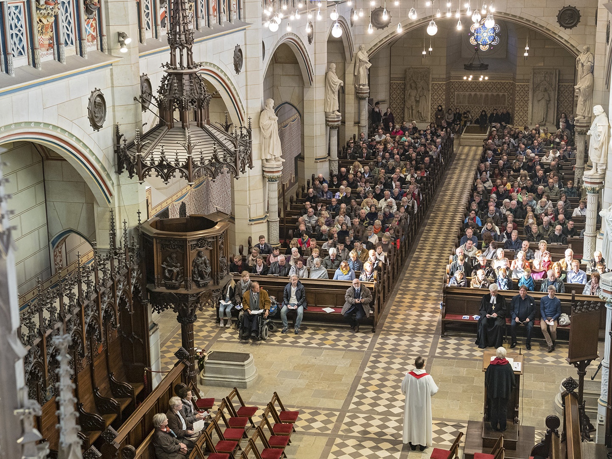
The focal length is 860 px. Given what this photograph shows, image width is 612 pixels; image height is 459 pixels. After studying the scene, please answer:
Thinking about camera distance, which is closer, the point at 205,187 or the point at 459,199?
the point at 205,187

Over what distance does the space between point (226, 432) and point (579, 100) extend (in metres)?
15.3

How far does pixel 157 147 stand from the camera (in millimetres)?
11265

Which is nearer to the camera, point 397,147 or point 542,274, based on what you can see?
point 542,274

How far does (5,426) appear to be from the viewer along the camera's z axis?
74.4 inches

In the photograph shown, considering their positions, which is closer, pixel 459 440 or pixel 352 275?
pixel 459 440

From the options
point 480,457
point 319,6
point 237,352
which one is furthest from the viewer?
point 319,6

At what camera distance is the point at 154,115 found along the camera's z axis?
13.4m

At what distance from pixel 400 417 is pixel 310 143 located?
41.2 feet

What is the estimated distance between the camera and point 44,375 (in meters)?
9.15

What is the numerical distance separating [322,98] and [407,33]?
1073 centimetres

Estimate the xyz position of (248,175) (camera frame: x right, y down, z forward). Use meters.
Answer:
(-1.20, -1.13, 17.98)

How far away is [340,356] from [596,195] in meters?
6.75

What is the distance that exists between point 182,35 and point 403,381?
207 inches

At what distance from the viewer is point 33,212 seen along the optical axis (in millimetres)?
12083

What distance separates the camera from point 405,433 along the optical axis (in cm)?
1090

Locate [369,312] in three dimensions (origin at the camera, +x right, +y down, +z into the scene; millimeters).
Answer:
(1106, 1439, 14953)

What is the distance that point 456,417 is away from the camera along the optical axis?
11.8 m

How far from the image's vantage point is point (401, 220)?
18610mm

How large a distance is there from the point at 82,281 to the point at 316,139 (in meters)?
12.9

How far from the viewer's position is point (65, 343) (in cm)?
203

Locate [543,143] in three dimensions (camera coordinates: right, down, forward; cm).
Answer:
(733, -267, 2643)

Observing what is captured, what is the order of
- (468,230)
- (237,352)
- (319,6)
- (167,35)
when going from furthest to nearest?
1. (319,6)
2. (468,230)
3. (237,352)
4. (167,35)
